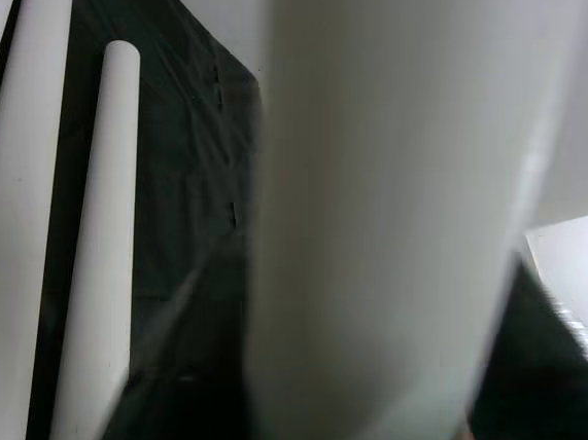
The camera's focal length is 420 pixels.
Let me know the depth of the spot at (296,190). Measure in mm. 60 millimeters or so.
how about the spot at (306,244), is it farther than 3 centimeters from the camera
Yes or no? Yes.
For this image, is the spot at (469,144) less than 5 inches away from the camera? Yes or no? Yes.
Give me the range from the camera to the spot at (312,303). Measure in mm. Roughly 64 millimeters.
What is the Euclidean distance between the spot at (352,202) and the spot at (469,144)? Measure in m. ~0.017 meters
